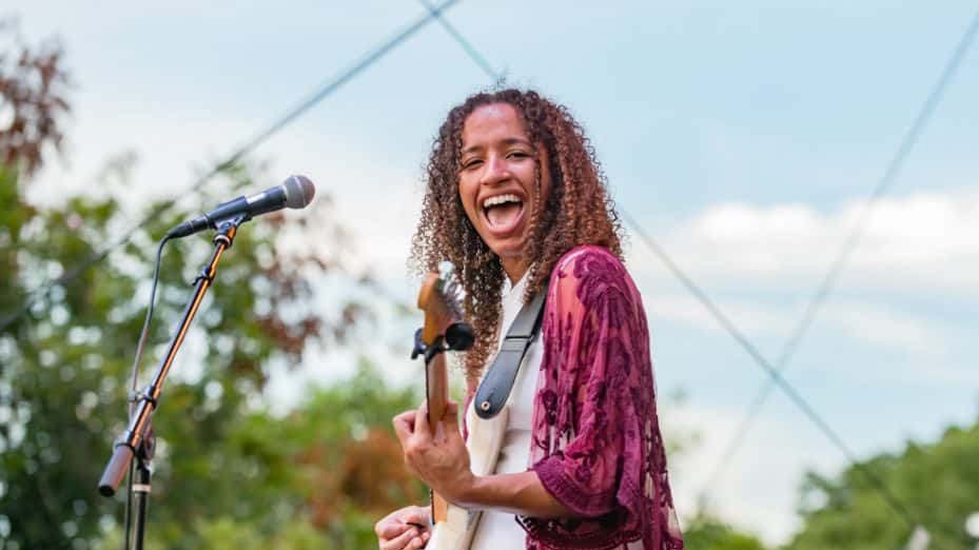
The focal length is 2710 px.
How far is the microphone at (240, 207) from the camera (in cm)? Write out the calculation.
Opposite edges: (169, 229), (314, 194)
Real size across the line of sight ≈ 33.2 cm
Size in pixels = √((314 − 169)² + (229 − 194)²) = 149 px
Distance from the camera = focal length × real size ÷ size in pixels = 2710 × 33.2 ÷ 149 = 603.8 cm
